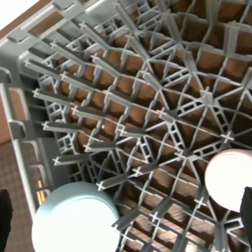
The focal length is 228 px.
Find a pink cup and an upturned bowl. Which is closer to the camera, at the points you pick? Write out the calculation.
Pink cup: at (249, 178), depth: about 20.8 cm
Upturned bowl: at (75, 220), depth: about 27.8 cm
Depths: 20.8 < 27.8
Closer to the camera: pink cup
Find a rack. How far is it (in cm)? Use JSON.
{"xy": [12, 105], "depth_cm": 34.7}
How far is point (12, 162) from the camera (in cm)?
45.5
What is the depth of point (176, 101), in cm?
34.2
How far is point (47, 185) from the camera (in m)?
0.343
